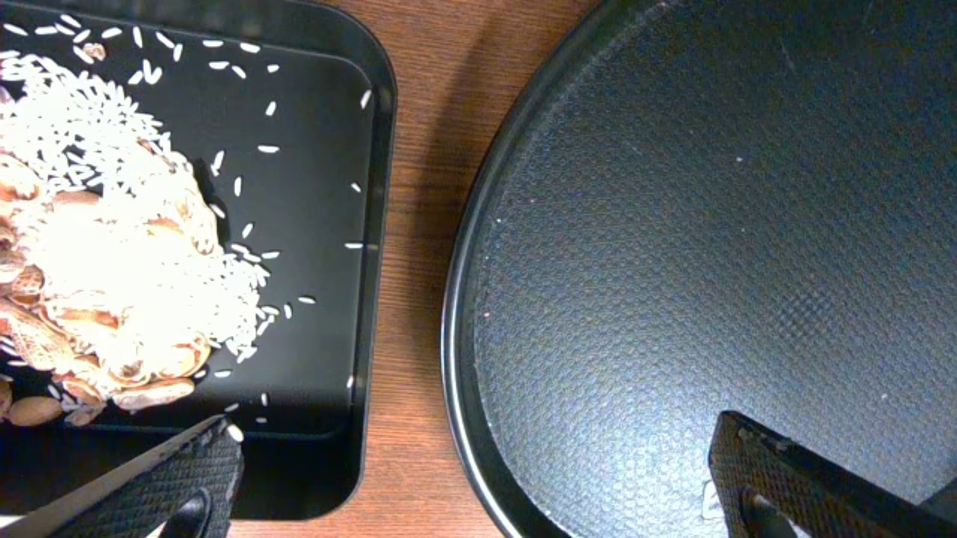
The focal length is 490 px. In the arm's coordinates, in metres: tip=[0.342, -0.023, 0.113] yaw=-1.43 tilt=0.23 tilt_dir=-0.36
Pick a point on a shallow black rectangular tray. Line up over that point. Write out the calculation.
Shallow black rectangular tray: pixel (310, 214)
Spot straight below the gripper: (448, 290)
Gap right in the image ≈ -0.055 m
Gap up in the image ≈ 0.029 m
Image right, in the arm's axes = (cos(yaw), sin(yaw)) = (cos(-1.43), sin(-1.43)) = (0.140, -0.990)
Image up, in the arm's axes = (-sin(yaw), cos(yaw)) = (0.990, 0.140)
Move = gap right × image right + gap up × image up = -0.055 × (0.140, -0.990) + 0.029 × (0.990, 0.140) = (0.021, 0.059) m
Target = tip + move = (0.342, -0.023) + (0.021, 0.059) = (0.363, 0.036) m
Distance to move = √(0.021² + 0.059²) = 0.063 m
Lined up to begin with (within 0.02 m)? 0.063 ≥ 0.02, so no
